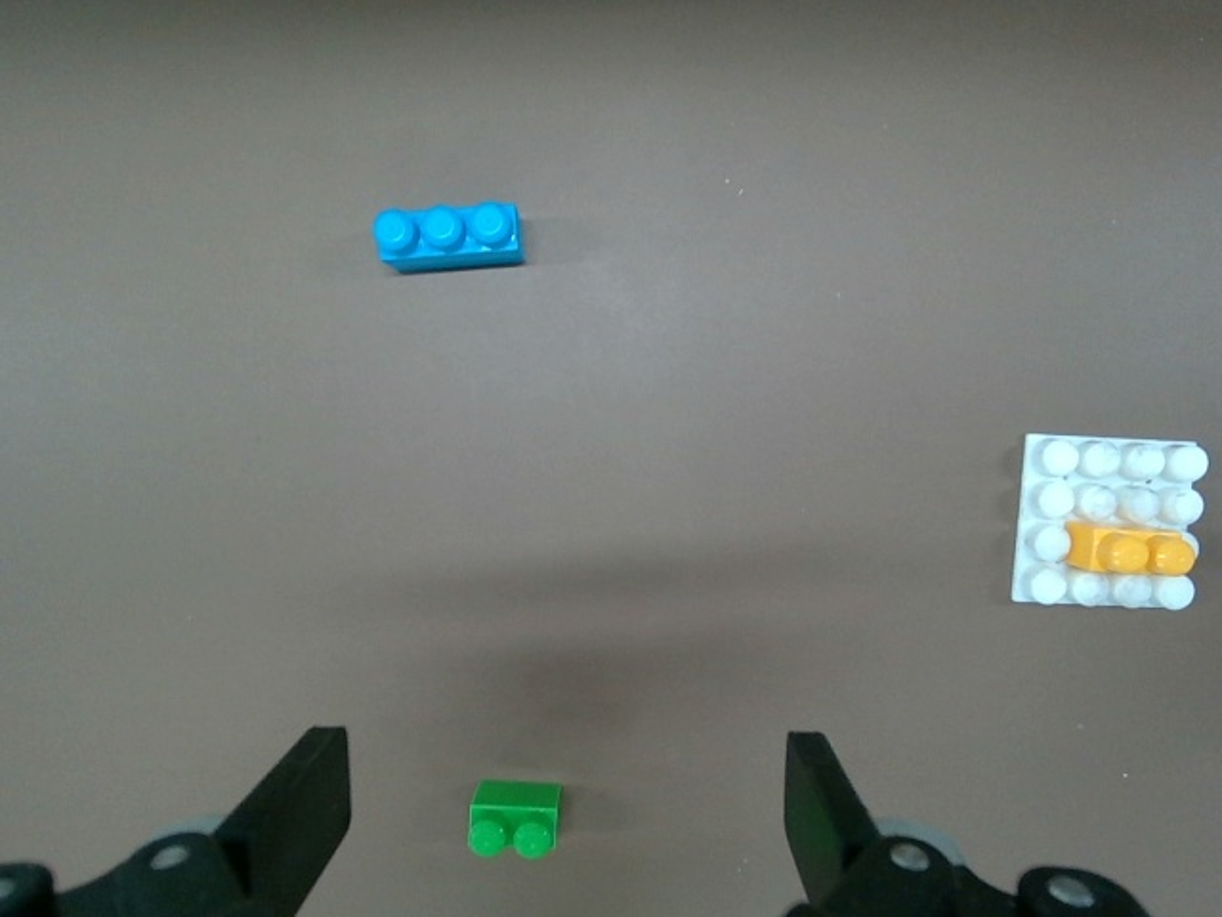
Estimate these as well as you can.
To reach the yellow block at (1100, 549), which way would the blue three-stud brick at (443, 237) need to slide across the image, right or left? right
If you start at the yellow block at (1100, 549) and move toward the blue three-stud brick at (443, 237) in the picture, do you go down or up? up
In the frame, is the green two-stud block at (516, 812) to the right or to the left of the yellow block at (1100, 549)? left
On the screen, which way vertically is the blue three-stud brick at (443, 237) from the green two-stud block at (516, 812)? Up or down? up
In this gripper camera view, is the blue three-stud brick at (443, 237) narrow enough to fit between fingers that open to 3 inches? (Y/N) Y
